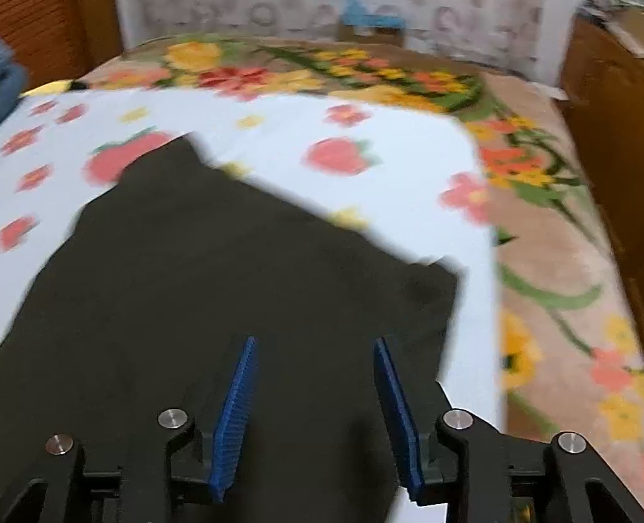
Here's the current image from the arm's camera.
From the lens, the surface at (x=512, y=408) is about 0.393 metres away.
In camera coordinates, the surface at (x=36, y=11) has a depth of 0.722 metres.
The photo places the surface at (x=585, y=310) at a depth of 0.485 metres.
Measured from the camera, the surface at (x=190, y=141) is 0.304 metres away.
The distance between the lens and the surface at (x=187, y=199) is 0.250 metres.
The surface at (x=36, y=11) and the surface at (x=190, y=141) are 0.996 metres apart.
The depth of the surface at (x=475, y=475) is 0.063 metres.
